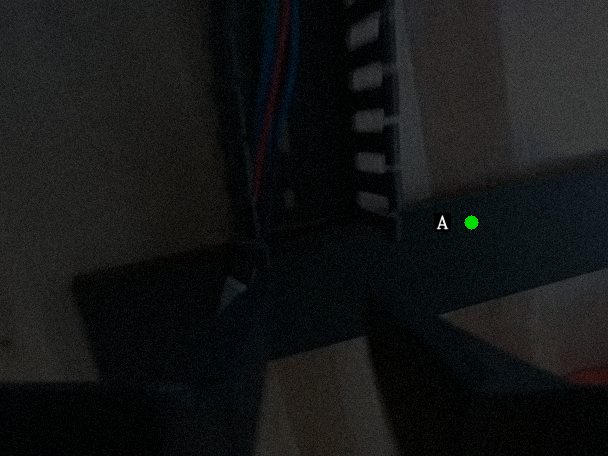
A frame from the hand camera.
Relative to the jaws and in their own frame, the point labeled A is 6.6 centimeters right, 0.0 centimeters up and 6.1 centimeters forward.
